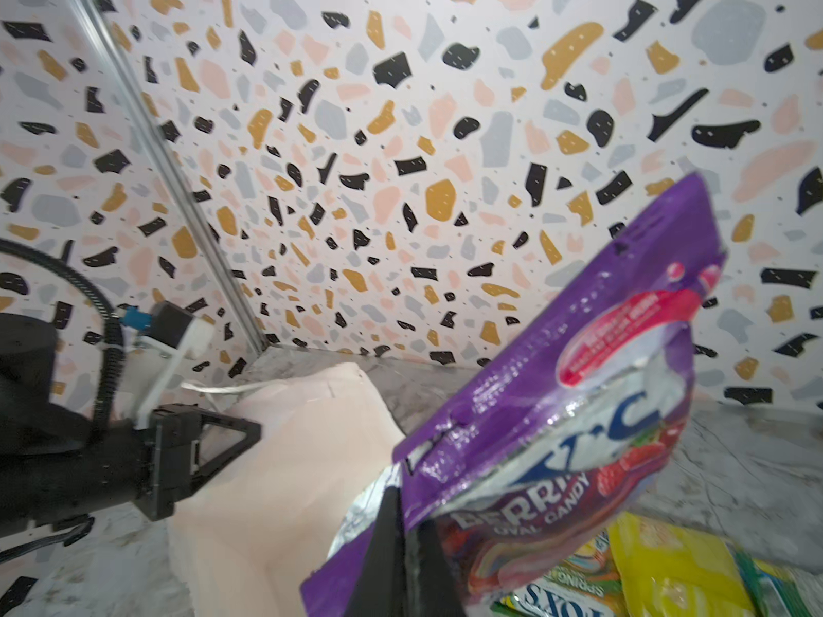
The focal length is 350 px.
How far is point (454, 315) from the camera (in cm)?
68.3
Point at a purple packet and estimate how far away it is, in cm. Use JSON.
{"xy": [546, 444], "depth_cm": 7.5}
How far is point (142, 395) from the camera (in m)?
0.27
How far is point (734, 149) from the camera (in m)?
0.40
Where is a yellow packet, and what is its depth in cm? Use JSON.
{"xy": [676, 566], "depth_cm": 35.4}
